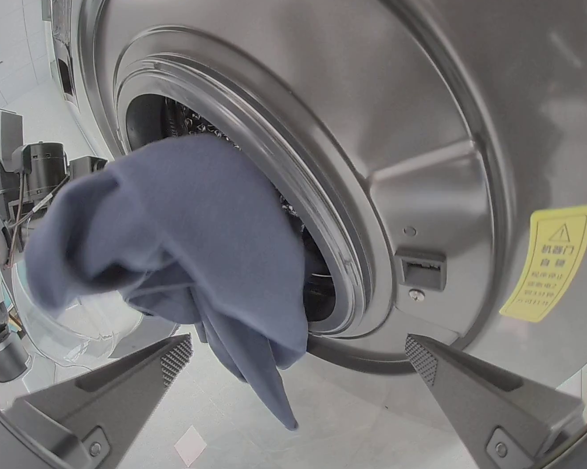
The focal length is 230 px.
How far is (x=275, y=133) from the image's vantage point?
3.67 inches

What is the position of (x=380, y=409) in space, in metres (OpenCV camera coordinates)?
(0.181, 0.369, 0.400)

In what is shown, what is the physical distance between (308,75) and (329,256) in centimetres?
9.2

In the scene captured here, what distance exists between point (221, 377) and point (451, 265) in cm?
74.5

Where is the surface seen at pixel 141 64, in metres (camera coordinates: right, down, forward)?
(-0.100, -0.110, 0.111)

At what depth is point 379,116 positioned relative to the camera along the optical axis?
0.062 metres

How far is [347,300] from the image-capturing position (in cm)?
14.9

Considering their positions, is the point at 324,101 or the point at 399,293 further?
the point at 399,293

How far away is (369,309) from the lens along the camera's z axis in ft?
0.485

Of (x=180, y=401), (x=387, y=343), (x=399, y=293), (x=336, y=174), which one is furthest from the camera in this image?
(x=180, y=401)

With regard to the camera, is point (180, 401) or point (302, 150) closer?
point (302, 150)

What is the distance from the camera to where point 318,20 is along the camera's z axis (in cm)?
4.8

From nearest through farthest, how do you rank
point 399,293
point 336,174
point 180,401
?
point 336,174 → point 399,293 → point 180,401

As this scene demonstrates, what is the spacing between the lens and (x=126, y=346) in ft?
1.392

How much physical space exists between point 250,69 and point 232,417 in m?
0.714

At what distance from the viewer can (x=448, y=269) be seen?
3.18 inches

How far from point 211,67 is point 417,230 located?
0.367ft

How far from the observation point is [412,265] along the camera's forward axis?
0.096m

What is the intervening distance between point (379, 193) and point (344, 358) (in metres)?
0.253

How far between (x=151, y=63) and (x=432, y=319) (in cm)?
21.9

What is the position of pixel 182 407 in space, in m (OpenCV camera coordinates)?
(-0.338, 0.540, 0.576)

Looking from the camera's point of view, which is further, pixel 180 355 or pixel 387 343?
pixel 387 343

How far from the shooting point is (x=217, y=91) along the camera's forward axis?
9.4 centimetres
